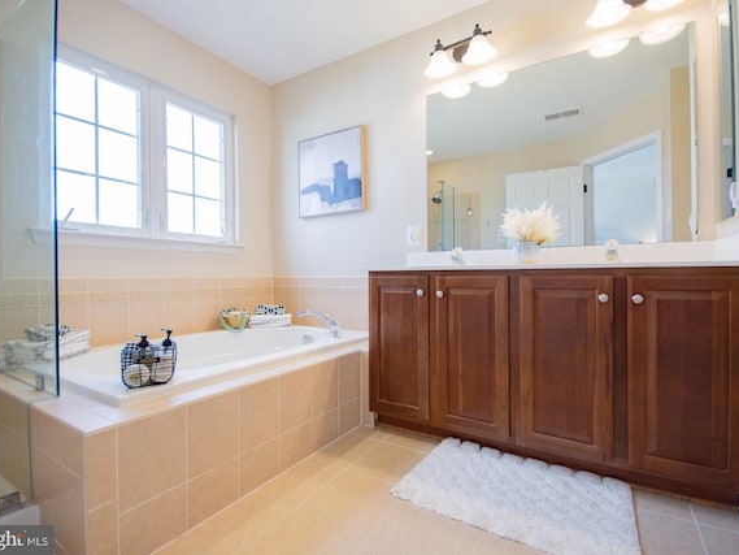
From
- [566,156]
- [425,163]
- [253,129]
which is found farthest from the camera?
[253,129]

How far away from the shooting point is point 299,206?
2835mm

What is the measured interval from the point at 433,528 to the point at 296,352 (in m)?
0.94

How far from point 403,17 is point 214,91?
54.8 inches

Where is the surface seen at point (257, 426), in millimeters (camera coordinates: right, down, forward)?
(-442, 595, 1449)

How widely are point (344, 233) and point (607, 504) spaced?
2.03m

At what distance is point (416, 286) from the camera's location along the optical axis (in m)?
1.78

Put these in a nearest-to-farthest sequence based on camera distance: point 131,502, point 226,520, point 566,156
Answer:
point 131,502 → point 226,520 → point 566,156

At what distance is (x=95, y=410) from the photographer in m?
1.14

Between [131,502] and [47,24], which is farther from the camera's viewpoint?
[47,24]

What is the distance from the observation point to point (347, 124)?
2572 mm

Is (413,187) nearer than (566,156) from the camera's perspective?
No

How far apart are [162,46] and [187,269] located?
4.62 feet

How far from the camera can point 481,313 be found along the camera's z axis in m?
1.60

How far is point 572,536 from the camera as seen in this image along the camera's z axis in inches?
44.4

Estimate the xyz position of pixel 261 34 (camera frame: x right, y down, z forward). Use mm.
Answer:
(-691, -1568, 2347)

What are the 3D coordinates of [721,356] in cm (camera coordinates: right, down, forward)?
(116, 26, 116)

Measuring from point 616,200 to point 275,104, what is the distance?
8.41 ft

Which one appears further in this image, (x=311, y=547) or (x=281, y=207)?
(x=281, y=207)

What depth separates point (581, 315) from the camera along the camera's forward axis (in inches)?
54.7

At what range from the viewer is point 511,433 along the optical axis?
60.4 inches

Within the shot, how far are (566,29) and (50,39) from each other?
233 centimetres

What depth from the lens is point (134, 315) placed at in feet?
7.09
